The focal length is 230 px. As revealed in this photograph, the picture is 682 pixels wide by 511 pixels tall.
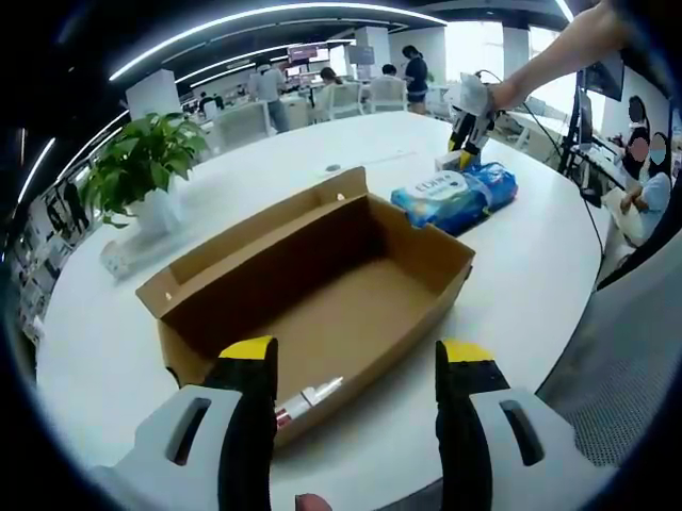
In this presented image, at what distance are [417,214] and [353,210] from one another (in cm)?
10.4

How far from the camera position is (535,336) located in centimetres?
19.2

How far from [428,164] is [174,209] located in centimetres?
66.6

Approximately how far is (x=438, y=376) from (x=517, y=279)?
261 mm

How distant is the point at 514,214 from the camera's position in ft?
1.18

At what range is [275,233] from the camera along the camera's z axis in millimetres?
354

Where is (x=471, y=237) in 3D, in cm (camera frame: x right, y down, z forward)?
(19.5, -1.5, 32.8)

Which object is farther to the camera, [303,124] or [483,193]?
[303,124]

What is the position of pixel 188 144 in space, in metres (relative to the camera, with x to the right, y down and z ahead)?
(-0.402, -0.255, 0.409)

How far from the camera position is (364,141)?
2.301ft

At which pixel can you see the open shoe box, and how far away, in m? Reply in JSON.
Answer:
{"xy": [320, 282], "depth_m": 0.290}

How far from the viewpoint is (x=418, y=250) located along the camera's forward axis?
0.25m

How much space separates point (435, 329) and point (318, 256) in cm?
16.2

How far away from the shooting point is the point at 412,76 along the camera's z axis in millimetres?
2622

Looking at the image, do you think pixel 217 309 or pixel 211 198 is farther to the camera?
pixel 211 198

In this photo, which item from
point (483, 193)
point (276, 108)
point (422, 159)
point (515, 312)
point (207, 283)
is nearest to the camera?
point (207, 283)

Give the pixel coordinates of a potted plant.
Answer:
[144, 165]

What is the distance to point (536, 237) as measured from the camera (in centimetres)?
30.9

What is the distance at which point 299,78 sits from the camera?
106.72 inches
